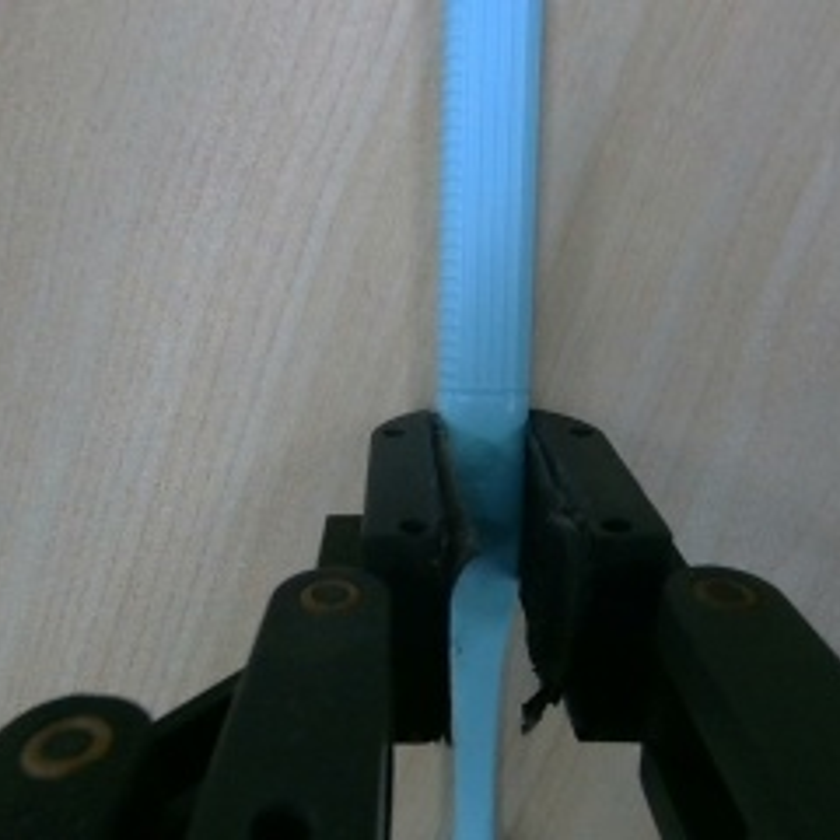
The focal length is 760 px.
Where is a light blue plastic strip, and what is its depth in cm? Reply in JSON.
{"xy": [491, 229], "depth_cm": 8.7}
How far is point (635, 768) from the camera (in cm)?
12.0
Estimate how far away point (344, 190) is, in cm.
10.2
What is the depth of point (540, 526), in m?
0.083
